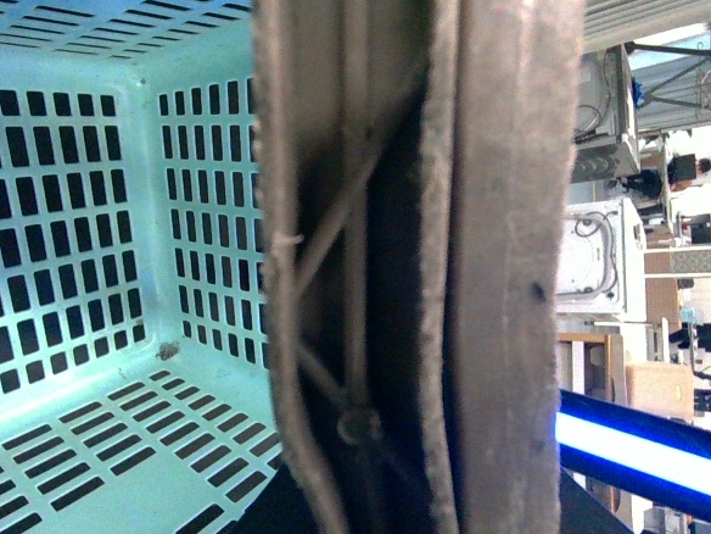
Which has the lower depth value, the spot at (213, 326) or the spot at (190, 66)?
The closer one is the spot at (190, 66).

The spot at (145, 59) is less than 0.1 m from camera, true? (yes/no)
No.

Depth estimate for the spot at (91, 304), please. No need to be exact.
The spot at (91, 304) sits about 0.33 m away.

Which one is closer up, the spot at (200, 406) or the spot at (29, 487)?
I'd say the spot at (29, 487).

